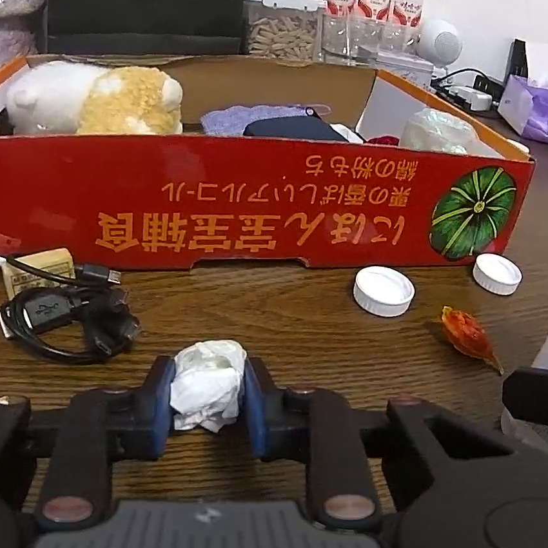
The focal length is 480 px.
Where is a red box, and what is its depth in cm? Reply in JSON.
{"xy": [215, 205], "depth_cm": 21.7}
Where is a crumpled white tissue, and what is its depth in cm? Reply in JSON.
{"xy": [206, 384], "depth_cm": 13.8}
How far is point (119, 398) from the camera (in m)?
0.103
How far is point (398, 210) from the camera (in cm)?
23.0
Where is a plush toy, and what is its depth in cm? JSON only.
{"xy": [98, 102], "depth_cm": 27.0}
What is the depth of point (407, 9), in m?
0.648
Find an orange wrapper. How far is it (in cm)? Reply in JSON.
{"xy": [469, 338], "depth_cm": 19.0}
